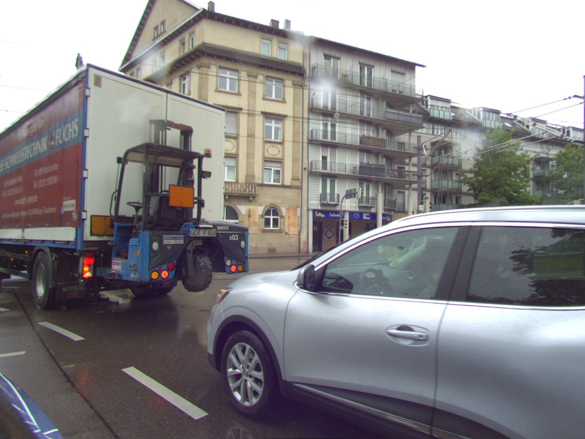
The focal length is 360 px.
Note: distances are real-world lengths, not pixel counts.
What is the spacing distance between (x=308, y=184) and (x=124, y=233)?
2693 cm

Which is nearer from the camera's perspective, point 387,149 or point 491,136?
point 387,149

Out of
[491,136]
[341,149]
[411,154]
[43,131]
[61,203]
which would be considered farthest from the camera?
[491,136]

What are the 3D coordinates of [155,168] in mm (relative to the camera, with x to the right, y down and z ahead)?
(-2232, -803, 6071)

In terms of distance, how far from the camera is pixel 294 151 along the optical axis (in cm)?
3155

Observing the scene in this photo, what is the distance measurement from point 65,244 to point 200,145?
273cm

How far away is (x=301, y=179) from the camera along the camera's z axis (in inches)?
1251

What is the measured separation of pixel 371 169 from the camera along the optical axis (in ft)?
112

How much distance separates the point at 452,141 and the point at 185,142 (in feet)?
143

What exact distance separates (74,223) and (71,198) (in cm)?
45

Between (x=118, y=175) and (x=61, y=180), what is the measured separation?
3.63 feet

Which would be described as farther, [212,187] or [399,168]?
[399,168]

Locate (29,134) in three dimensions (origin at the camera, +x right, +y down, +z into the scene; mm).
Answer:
(-5248, -1656, 7571)

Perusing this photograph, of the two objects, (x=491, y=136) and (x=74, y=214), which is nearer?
(x=74, y=214)

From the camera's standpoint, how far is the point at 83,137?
5527 millimetres

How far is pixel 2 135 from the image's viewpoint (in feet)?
31.1

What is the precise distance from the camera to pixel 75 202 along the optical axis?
18.7 feet

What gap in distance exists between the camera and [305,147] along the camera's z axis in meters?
32.0

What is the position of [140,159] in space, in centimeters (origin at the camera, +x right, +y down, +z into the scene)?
(-225, -87, 556)

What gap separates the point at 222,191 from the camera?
7297 millimetres

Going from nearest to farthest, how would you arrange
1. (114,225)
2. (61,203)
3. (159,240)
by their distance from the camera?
(159,240)
(114,225)
(61,203)

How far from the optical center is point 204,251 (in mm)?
5920

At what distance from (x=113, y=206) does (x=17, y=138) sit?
4.32 meters
